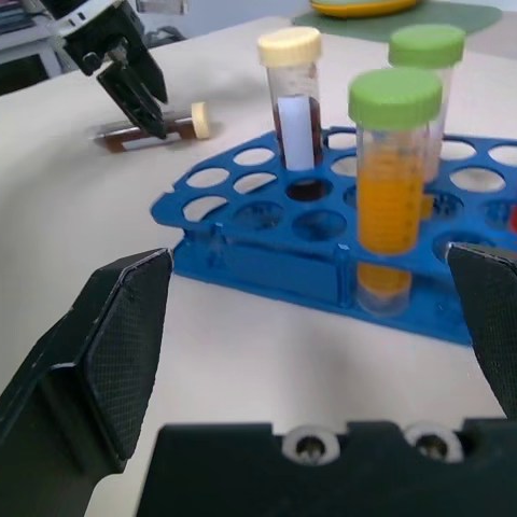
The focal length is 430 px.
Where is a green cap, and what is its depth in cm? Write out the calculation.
Location: (434, 47)
Edge pixels: (389, 44), (463, 48)
Size in the image = √((463 − 389)² + (48 − 44)²) = 74 px
Real size ≈ 3.3 cm
Depth = focal length × real size / size in the image = 430 × 3.3 / 74 = 19.2 cm
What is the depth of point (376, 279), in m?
0.201
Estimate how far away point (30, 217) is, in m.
0.340
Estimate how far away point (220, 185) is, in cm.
25.6
